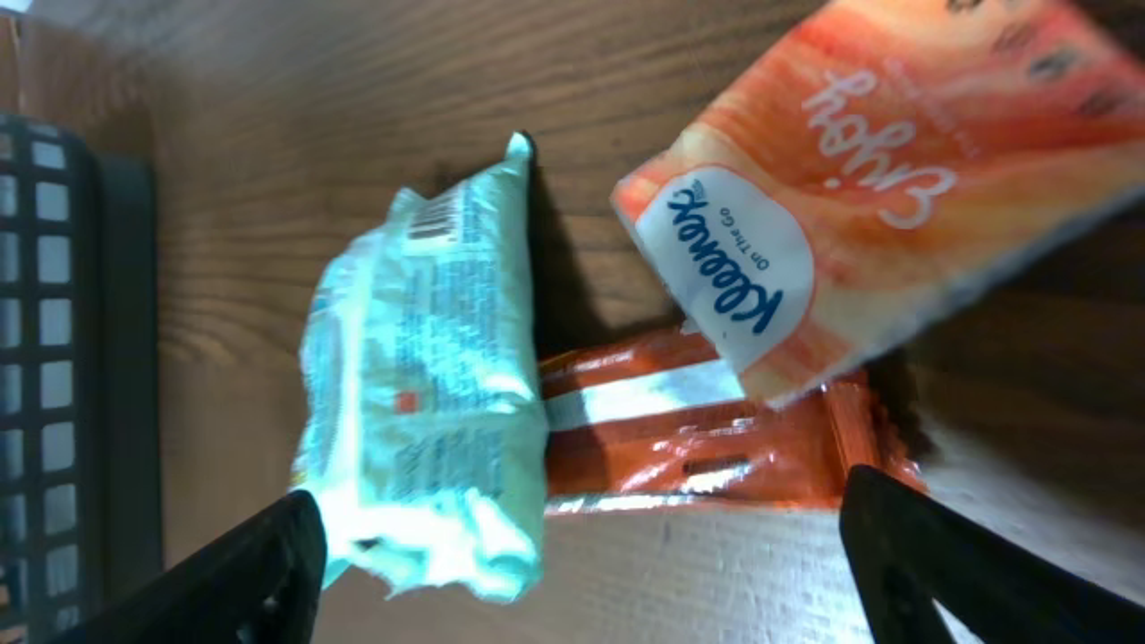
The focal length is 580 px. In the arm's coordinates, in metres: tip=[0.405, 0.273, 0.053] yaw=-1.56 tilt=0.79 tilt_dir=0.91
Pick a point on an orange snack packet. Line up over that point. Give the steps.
Orange snack packet: at (662, 440)
Where the gripper would land: (680, 485)
Error right in the picture ≈ -0.005 m
Error up in the picture ≈ 0.009 m
Picture right, in the arm's axes = (cos(yaw), sin(yaw)) = (cos(-1.56), sin(-1.56)) = (0.011, -1.000)
Picture up, in the arm's axes = (-sin(yaw), cos(yaw)) = (1.000, 0.011)
Move = error right × picture right + error up × picture up = -0.005 × (0.011, -1.000) + 0.009 × (1.000, 0.011) = (0.009, 0.005) m
Target = tip + move = (0.405, 0.273) + (0.009, 0.005) = (0.414, 0.278) m
Length of the move = √(0.009² + 0.005²) = 0.010 m
Lined up already (within 0.02 m)? 0.010 < 0.02, so yes
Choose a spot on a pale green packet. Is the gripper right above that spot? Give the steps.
Pale green packet: at (419, 464)
Where the gripper would land: (680, 485)
Error right in the picture ≈ -0.051 m
Error up in the picture ≈ 0.003 m
Picture right, in the arm's axes = (cos(yaw), sin(yaw)) = (cos(-1.56), sin(-1.56)) = (0.011, -1.000)
Picture up, in the arm's axes = (-sin(yaw), cos(yaw)) = (1.000, 0.011)
Move = error right × picture right + error up × picture up = -0.051 × (0.011, -1.000) + 0.003 × (1.000, 0.011) = (0.002, 0.051) m
Target = tip + move = (0.405, 0.273) + (0.002, 0.051) = (0.407, 0.324) m
Length of the move = √(0.002² + 0.051²) = 0.051 m
Lined up (within 0.02 m)? 0.051 ≥ 0.02, so no
